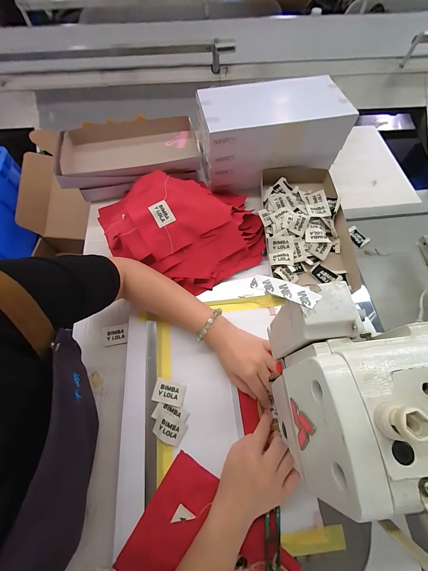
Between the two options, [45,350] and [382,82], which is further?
[382,82]

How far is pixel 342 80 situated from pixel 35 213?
4.323ft

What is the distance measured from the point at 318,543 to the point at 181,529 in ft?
0.592

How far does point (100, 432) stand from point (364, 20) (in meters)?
1.751

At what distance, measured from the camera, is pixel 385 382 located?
15.7 cm

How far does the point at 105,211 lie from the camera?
1.876ft

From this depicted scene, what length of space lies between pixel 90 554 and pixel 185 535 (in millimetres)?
141

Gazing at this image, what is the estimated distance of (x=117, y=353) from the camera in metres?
0.440

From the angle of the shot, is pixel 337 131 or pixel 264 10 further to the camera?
pixel 264 10

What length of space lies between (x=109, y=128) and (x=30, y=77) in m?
0.537

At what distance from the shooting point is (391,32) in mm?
1076

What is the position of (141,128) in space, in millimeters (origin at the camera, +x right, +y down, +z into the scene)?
(-191, -413, 627)

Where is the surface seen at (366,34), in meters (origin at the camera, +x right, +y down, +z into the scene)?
(0.695, -1.144, 1.082)

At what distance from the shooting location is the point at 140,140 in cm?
62.7

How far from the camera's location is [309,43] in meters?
1.123

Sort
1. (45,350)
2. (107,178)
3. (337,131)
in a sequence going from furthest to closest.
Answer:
(107,178)
(337,131)
(45,350)

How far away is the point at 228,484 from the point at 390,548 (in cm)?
22.9

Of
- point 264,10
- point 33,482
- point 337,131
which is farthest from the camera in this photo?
point 264,10

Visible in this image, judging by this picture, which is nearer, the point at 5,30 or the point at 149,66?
the point at 149,66

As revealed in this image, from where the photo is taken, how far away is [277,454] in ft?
1.019

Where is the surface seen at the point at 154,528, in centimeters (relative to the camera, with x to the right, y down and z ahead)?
(-7.9, 32.3, 31.6)

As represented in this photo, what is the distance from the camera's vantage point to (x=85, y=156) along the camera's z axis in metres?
0.615

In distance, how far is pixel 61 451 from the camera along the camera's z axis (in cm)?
25.5
